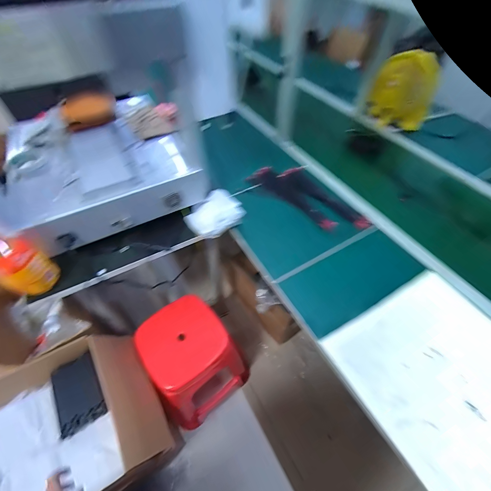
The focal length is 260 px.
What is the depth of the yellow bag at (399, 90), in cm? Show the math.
Edges: (417, 49), (391, 125)
Actual size ≈ 33.3 cm
Size in pixels = sqrt((417 - 391)^2 + (125 - 49)^2) = 80 px
Depth = focal length * actual size / size in pixels = 260 * 33.3 / 80 = 108.2 cm
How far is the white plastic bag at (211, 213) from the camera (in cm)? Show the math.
Edges: (196, 235), (235, 197)
Actual size ≈ 16.9 cm
Size in pixels = sqrt((235 - 196)^2 + (235 - 197)^2) = 54 px
Depth = focal length * actual size / size in pixels = 260 * 16.9 / 54 = 81.4 cm
